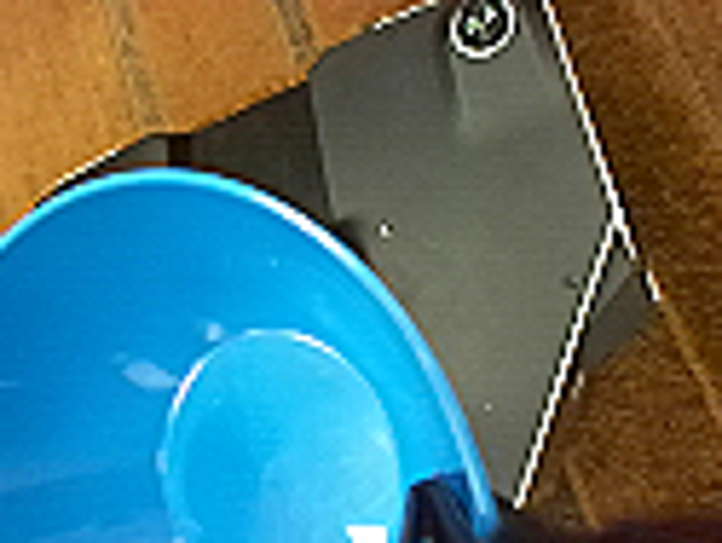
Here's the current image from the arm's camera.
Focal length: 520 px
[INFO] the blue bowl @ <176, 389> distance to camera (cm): 19.4
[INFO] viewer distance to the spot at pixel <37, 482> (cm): 17.3
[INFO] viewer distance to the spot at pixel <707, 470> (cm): 59.1
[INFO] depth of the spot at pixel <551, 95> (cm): 41.4
